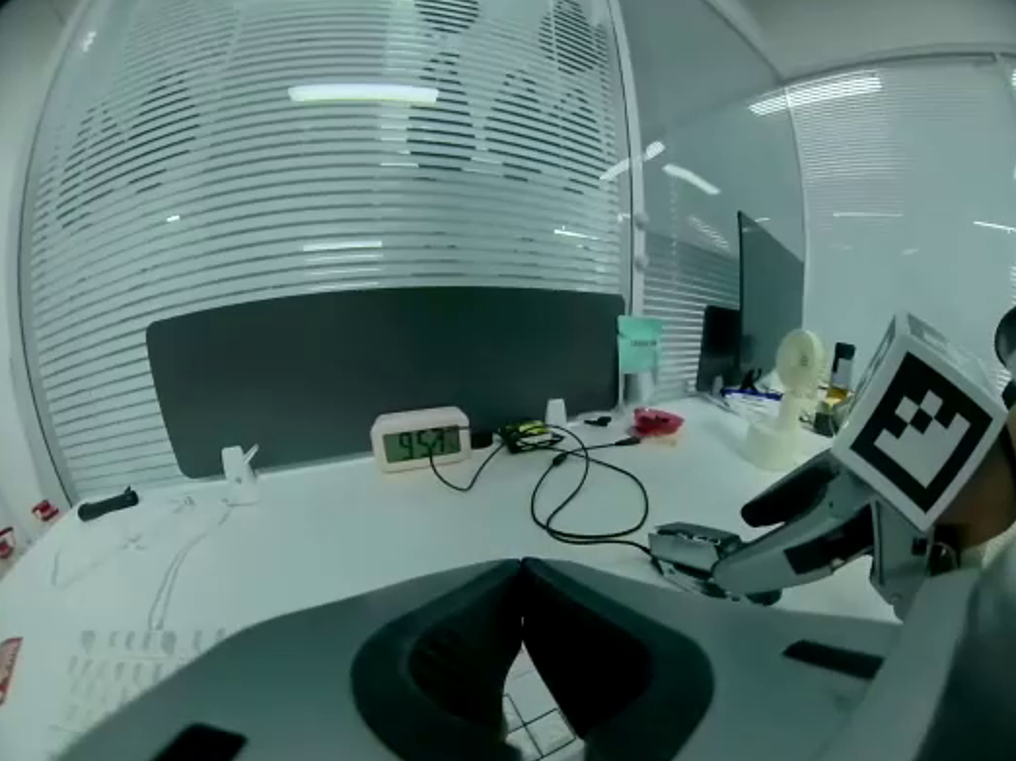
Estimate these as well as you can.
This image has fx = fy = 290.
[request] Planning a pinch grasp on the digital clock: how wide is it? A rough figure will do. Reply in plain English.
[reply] Measured across, the digital clock comes to 8 centimeters.
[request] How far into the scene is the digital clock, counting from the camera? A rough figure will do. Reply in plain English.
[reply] The estimated depth of the digital clock from the camera is 40 centimeters.
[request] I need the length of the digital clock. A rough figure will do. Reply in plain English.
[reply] At full length, the digital clock measures close to 14 centimeters.
